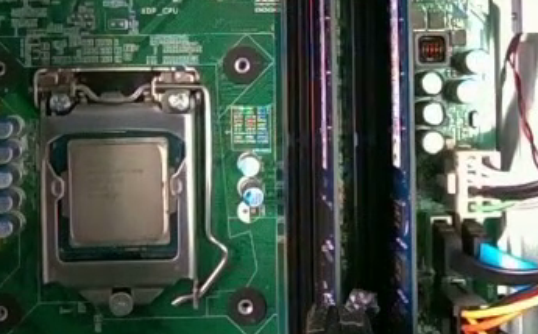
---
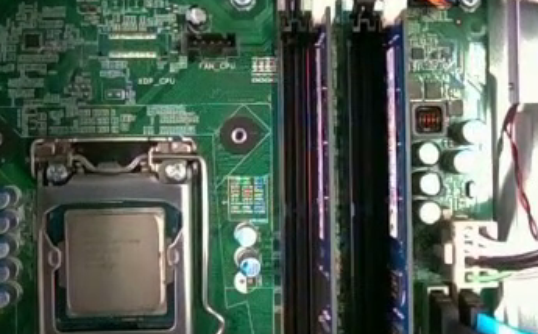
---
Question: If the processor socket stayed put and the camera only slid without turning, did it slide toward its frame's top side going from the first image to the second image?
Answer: yes

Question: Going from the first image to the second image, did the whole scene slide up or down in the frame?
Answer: down

